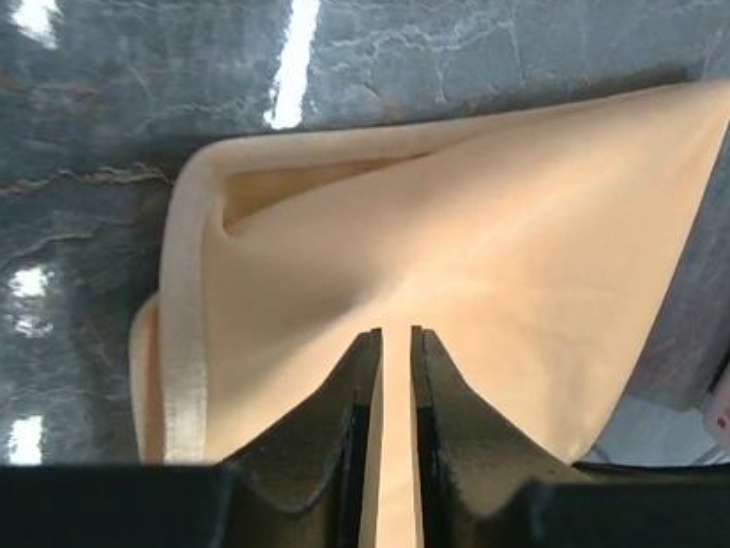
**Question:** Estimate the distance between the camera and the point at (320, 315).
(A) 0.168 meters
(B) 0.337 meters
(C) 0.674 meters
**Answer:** (A)

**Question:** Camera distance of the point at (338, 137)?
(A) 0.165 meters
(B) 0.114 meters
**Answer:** (A)

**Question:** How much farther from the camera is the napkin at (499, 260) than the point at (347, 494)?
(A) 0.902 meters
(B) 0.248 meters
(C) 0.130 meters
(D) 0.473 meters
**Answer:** (C)

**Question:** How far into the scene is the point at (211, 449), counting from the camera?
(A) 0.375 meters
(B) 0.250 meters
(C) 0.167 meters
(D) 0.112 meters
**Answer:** (C)

